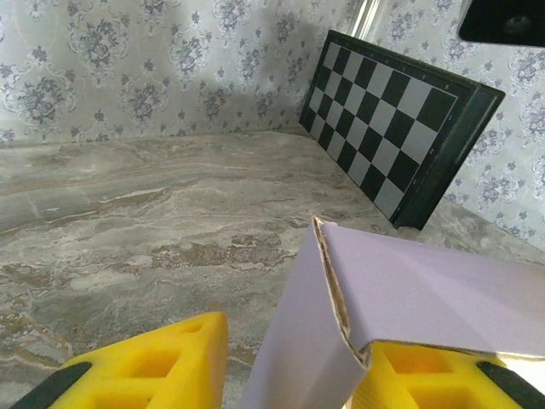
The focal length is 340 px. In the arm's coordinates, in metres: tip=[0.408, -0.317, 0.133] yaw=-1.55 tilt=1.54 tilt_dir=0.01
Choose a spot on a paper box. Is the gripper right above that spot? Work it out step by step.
Paper box: pixel (360, 289)
Going straight down, the gripper lands at: (281, 330)
Gap right in the picture ≈ 0.008 m
Gap up in the picture ≈ -0.014 m, after correcting for the viewing angle (in raw pixels, the point is above the landing spot)
Picture right, in the arm's axes = (cos(yaw), sin(yaw)) = (cos(-1.55), sin(-1.55)) = (0.021, -1.000)
Picture up, in the arm's axes = (-sin(yaw), cos(yaw)) = (1.000, 0.021)
Move = gap right · picture right + gap up · picture up = 0.008 · (0.021, -1.000) + (-0.014) · (1.000, 0.021) = (-0.014, -0.008) m
Target = tip + move = (0.408, -0.317) + (-0.014, -0.008) = (0.394, -0.325) m
Distance to move = √((-0.014)² + (-0.008)²) = 0.016 m
Lined up (within 0.02 m)? 0.016 < 0.02, so yes
